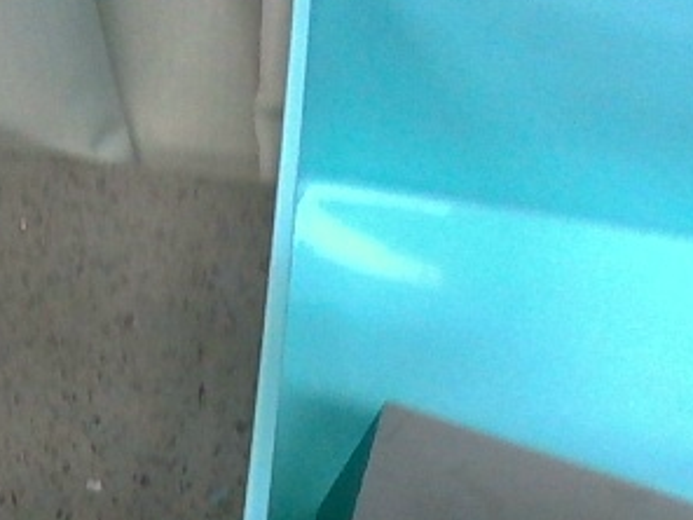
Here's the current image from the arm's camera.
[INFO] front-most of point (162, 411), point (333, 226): Point (162, 411)
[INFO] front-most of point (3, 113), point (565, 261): Point (3, 113)
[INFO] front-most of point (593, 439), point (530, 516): Point (530, 516)
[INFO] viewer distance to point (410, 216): 319 millimeters
